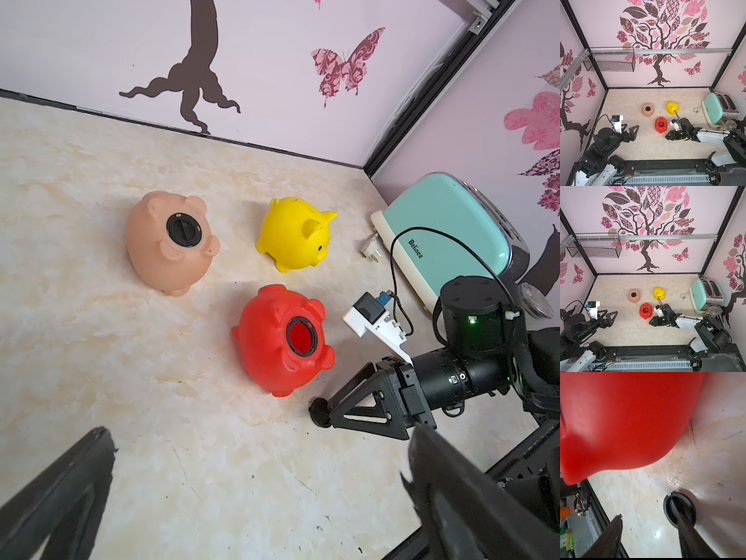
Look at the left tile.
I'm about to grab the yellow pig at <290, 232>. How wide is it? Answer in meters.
The yellow pig at <290, 232>: about 0.109 m.
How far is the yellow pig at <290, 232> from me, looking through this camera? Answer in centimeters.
48.7 cm, roughly.
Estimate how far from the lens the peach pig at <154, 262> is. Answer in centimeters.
Looks like 35.7 cm.
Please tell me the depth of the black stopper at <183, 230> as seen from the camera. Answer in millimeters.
I'd estimate 368 mm.
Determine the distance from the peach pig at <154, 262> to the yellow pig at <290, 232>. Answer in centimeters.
Best guess: 21.8 cm.
